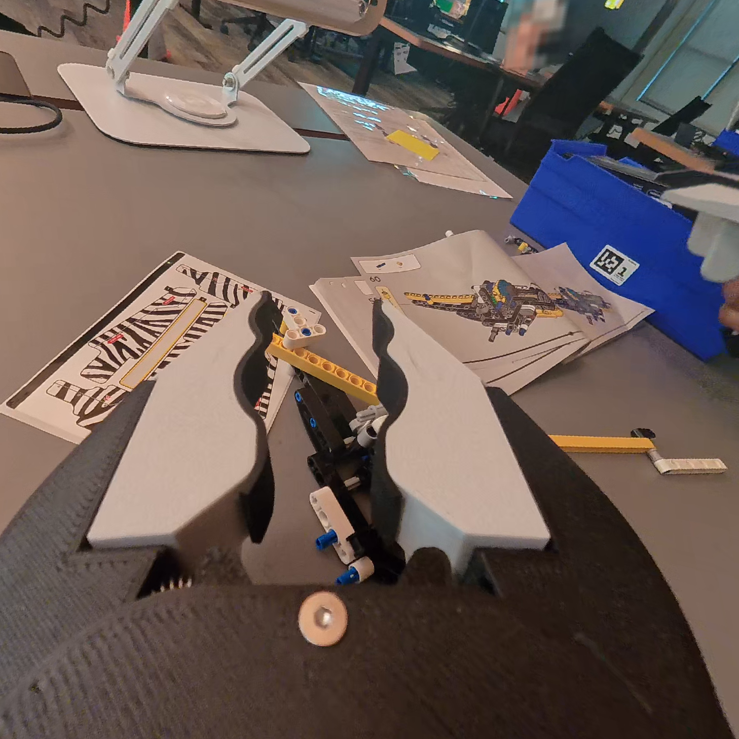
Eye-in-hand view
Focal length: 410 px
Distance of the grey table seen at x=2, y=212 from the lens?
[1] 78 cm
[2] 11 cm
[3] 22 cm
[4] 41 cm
[3]
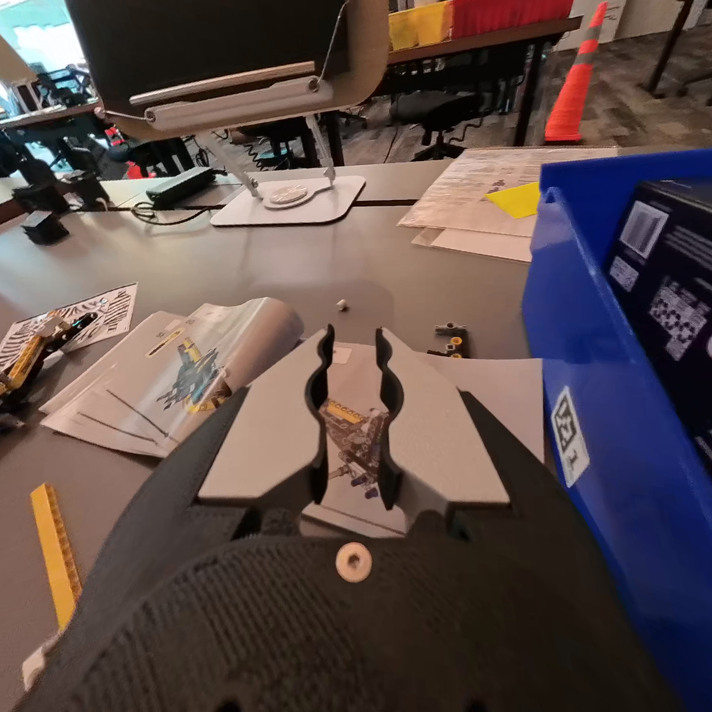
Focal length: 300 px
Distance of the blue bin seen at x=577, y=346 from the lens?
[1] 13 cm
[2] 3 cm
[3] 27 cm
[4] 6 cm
[1]
